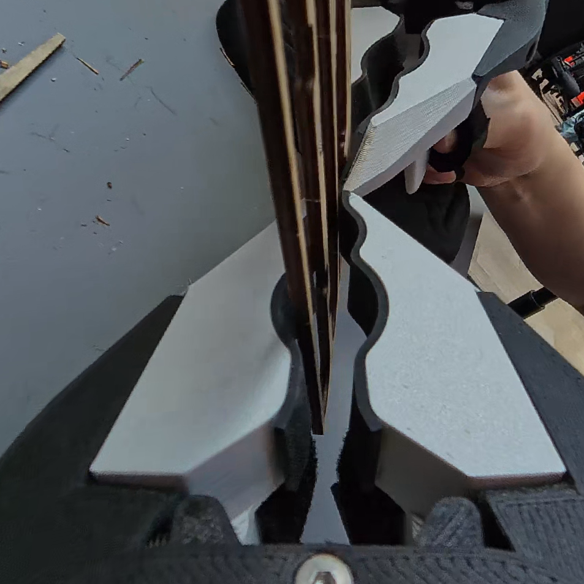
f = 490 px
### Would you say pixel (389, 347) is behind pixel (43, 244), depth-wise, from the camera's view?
No

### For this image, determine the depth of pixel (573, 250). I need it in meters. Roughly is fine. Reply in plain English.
I'd estimate 0.35 meters.

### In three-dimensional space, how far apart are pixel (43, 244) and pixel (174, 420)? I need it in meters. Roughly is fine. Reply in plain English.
Estimated: 0.09 meters.

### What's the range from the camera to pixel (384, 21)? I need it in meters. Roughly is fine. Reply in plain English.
It's roughly 0.19 meters from the lens.

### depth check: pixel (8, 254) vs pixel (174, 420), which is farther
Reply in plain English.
It would be pixel (8, 254).

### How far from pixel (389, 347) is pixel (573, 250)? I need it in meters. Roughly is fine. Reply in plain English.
Roughly 0.34 meters.

